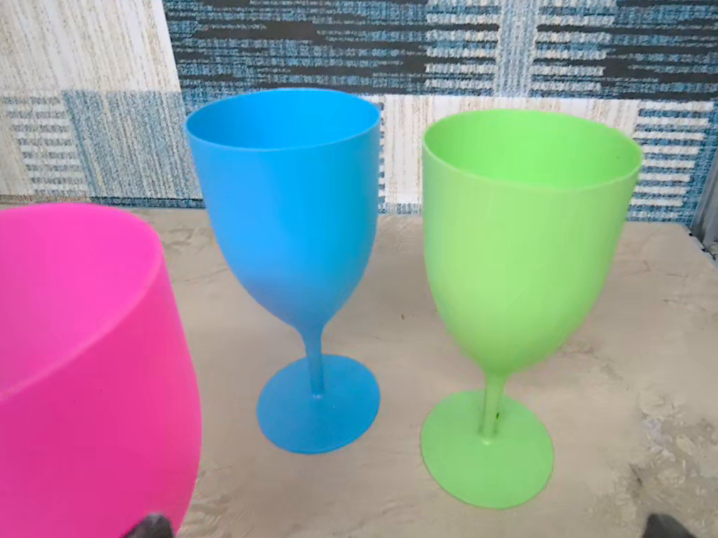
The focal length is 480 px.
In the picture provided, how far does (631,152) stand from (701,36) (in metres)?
0.361

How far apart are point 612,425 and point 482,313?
158 mm

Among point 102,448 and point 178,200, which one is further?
point 178,200

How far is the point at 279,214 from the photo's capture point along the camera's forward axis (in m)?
0.193

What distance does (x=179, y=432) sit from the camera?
127mm

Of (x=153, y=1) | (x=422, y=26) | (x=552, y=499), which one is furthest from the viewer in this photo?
(x=153, y=1)

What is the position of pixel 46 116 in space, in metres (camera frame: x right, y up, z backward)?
(-0.332, 0.153, -0.557)

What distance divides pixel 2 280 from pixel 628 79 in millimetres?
499

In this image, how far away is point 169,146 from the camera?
55.3cm

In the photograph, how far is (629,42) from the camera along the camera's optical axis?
42.8 centimetres

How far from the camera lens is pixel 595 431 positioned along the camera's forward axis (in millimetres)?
269

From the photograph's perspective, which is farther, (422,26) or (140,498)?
(422,26)

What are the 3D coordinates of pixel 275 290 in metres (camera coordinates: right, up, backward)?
(-0.036, -0.009, -0.221)

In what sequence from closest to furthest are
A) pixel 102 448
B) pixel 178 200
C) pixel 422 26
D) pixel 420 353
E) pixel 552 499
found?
pixel 102 448
pixel 552 499
pixel 420 353
pixel 422 26
pixel 178 200

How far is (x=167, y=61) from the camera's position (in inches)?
20.07

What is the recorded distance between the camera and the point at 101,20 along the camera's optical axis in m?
0.500

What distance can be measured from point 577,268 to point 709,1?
1.324 ft

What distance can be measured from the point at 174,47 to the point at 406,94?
0.235 m

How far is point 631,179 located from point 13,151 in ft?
2.117

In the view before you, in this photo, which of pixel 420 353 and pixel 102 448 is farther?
pixel 420 353

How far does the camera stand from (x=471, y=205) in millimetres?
157

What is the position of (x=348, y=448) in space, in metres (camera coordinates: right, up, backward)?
(-0.005, -0.096, -0.273)

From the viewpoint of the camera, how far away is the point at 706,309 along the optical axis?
1.149 feet
